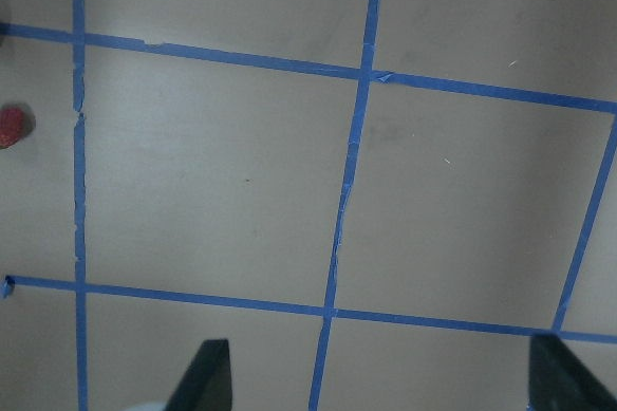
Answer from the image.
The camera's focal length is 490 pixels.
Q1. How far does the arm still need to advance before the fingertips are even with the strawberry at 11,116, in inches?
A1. 10.1 inches ahead.

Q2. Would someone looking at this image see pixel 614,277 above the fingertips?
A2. Yes.

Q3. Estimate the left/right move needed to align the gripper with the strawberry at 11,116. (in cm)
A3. 29.2 centimetres to the left or so.

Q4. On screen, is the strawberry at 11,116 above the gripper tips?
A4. Yes.

